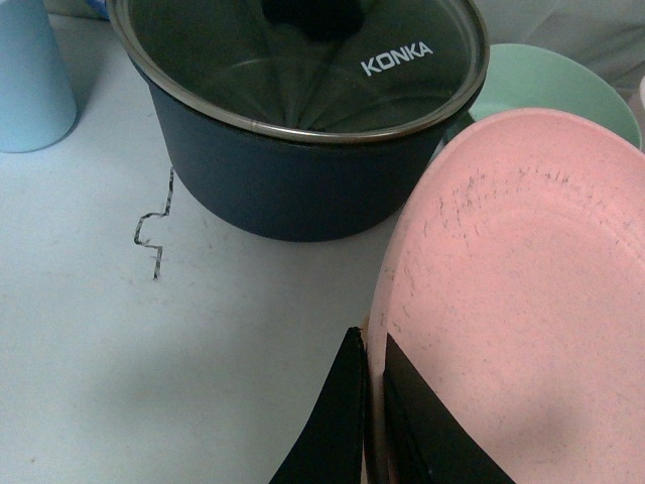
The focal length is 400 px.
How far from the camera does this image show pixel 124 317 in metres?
0.190

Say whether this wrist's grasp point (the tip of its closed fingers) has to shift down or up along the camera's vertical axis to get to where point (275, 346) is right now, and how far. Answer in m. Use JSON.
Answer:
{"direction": "down", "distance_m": 0.026}

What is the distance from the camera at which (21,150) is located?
0.226m

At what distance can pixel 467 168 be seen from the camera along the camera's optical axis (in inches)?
5.53

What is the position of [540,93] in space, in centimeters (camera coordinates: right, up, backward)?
(16.0, 11.3, -29.2)

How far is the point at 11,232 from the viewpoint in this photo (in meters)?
0.203

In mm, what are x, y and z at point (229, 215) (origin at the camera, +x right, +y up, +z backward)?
(-49, 17, -214)

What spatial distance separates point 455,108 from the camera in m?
0.173

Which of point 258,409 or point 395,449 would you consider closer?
point 395,449

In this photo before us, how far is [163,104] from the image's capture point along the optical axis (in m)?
0.162

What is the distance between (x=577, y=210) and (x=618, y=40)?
223mm

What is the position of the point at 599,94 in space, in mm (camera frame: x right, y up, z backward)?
(190, 105, -273)

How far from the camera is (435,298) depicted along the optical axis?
12.7 centimetres

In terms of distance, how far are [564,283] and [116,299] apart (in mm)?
197

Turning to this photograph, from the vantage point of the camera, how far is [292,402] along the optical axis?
181mm

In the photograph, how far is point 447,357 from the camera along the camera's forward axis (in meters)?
0.123

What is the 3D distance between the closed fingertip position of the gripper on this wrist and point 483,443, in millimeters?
56

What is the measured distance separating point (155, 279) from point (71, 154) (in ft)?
0.324

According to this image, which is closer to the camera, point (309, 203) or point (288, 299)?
point (309, 203)

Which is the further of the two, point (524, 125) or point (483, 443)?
point (524, 125)

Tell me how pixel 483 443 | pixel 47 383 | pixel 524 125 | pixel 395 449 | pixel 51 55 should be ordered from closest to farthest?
pixel 395 449
pixel 483 443
pixel 524 125
pixel 47 383
pixel 51 55

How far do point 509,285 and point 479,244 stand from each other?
0.060ft

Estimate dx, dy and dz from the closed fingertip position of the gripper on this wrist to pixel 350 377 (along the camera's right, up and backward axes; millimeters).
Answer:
(-3, -4, 23)

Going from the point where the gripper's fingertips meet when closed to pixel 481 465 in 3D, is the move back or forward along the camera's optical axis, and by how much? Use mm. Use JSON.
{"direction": "back", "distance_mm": 41}

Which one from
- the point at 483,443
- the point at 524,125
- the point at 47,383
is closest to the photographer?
the point at 483,443

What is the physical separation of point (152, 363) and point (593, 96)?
0.321 metres

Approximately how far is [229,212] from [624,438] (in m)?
0.191
